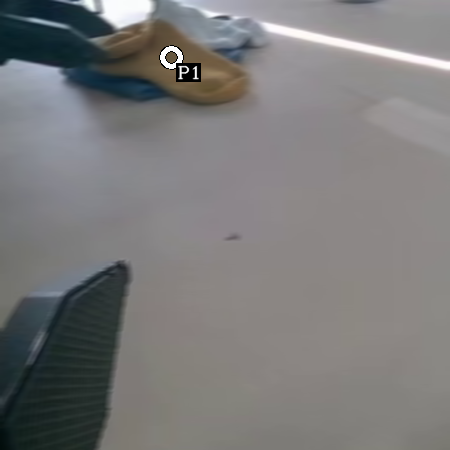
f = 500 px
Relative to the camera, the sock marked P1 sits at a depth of 51 cm.
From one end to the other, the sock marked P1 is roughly 15 cm.
